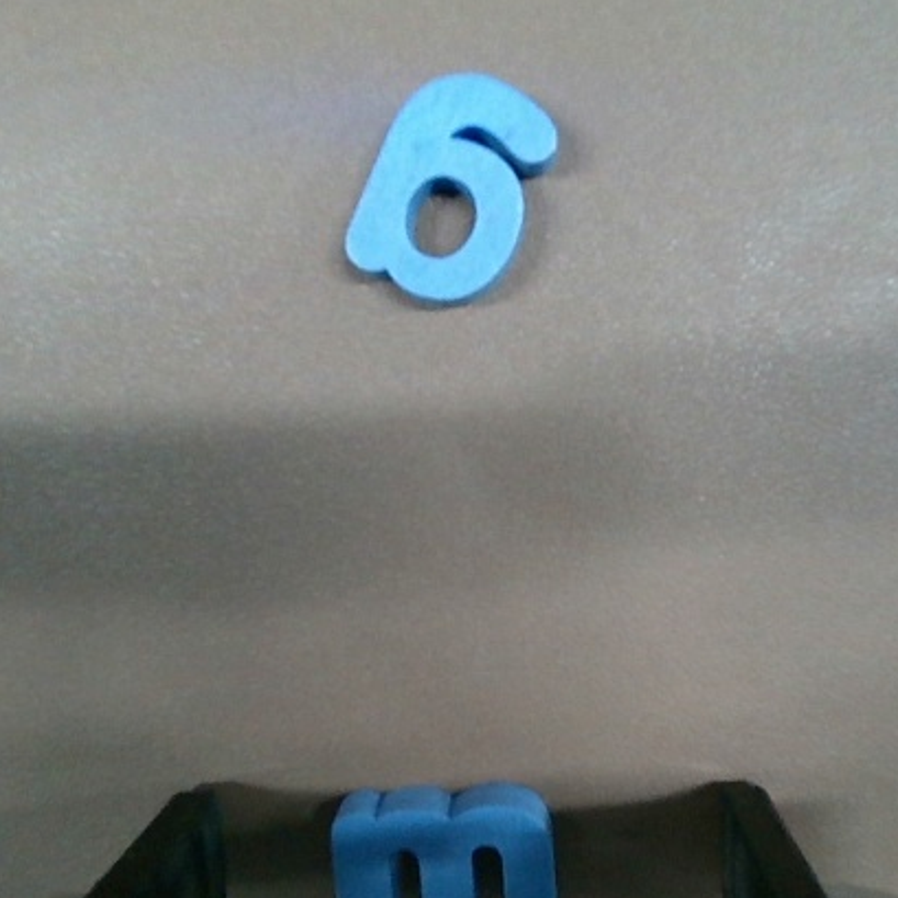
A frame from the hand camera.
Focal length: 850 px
Up-down offset from the TCP line to the blue letter at 468,135, per the wrist camera in inches? Answer in JSON. Count down as positive.
Answer:
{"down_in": -4.6}
